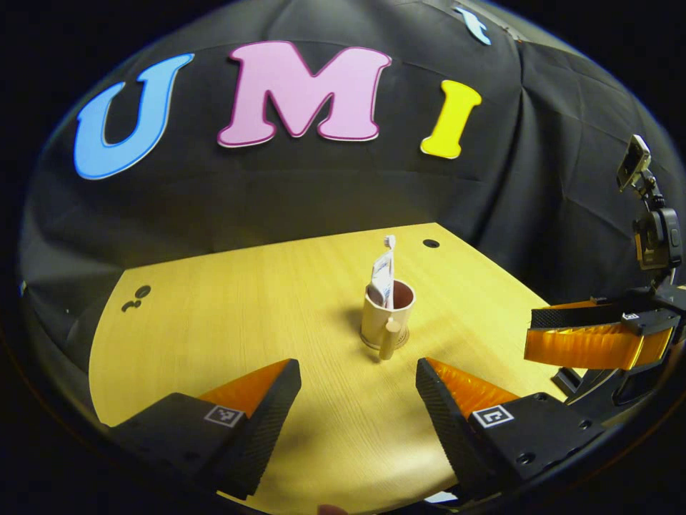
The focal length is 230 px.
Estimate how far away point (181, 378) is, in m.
0.248
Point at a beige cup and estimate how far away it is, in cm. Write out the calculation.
Location: (384, 322)
Edge pixels: (362, 314), (407, 322)
Size in the image = √((407 - 362)² + (322 - 314)²) = 46 px
Real size ≈ 7.0 cm
Distance from the camera = focal length × real size / size in the image = 230 × 7.0 / 46 = 35.0 cm
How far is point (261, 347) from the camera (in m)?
0.339
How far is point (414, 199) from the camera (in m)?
0.656
